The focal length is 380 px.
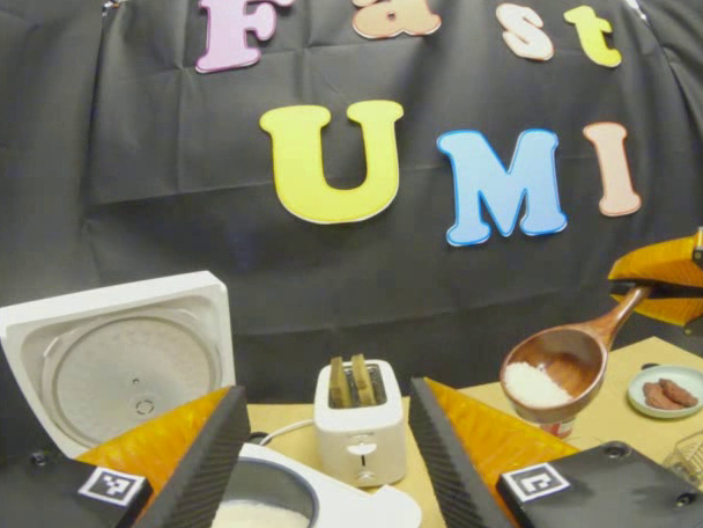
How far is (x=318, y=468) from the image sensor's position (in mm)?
601

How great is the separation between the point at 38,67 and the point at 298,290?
39.31 inches

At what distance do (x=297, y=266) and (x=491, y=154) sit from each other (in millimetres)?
602

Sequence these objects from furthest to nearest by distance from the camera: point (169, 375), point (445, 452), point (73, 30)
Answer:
point (73, 30), point (169, 375), point (445, 452)

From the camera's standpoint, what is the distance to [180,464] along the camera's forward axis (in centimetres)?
8.8

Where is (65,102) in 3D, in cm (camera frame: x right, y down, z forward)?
(-78.7, -48.7, 69.6)

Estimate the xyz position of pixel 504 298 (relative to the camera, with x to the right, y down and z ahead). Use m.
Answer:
(0.414, 0.111, 0.937)

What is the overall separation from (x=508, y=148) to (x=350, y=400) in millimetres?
790

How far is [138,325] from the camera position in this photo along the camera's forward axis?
1.059 feet

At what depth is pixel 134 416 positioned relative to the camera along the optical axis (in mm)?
340

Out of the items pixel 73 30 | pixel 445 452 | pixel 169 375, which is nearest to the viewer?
pixel 445 452

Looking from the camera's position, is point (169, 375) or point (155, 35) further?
point (155, 35)

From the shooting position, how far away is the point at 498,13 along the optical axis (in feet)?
2.690

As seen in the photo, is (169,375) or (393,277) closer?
(169,375)

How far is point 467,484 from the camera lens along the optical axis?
80mm

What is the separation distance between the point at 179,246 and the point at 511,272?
0.871 meters

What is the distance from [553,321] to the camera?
939mm

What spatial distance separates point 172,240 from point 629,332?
4.238 ft

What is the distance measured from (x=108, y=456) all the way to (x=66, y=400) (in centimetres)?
28.7

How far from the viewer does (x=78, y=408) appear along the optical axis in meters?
0.275

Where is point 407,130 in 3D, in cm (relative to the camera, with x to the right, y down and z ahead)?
(14.8, -38.3, 87.8)

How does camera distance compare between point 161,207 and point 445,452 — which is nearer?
point 445,452

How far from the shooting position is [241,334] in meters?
0.911
